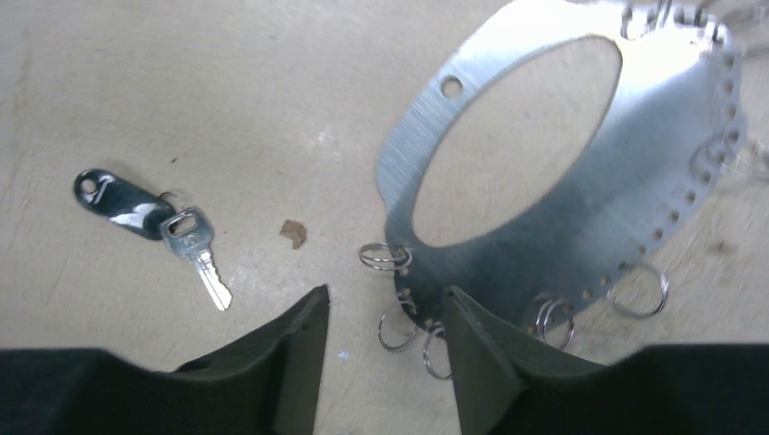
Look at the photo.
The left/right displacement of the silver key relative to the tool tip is 98mm to the left.
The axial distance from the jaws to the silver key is 44mm.
